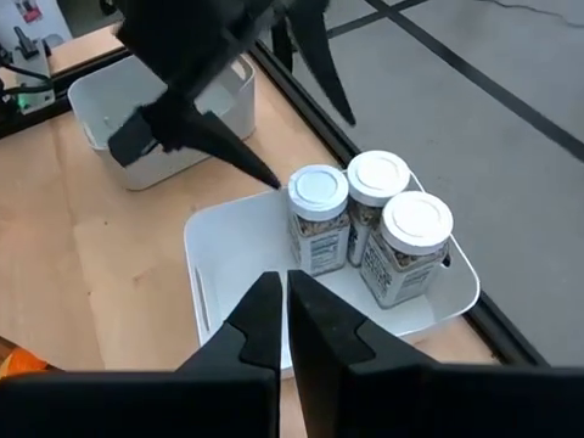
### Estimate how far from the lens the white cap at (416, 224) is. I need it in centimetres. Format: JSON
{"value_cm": 26.0}

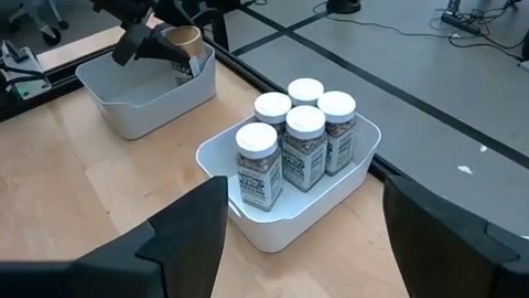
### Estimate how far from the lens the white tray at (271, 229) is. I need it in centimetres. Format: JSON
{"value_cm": 36.1}

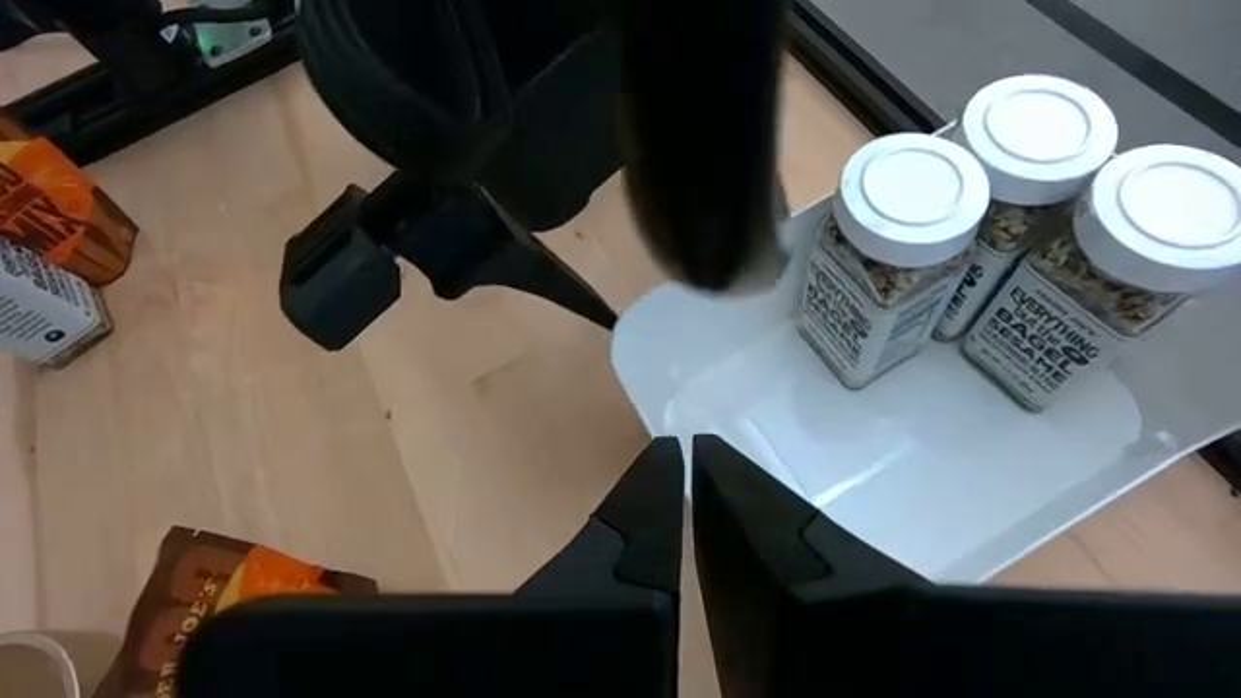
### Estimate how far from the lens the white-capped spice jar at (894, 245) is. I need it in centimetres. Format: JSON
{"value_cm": 19.2}

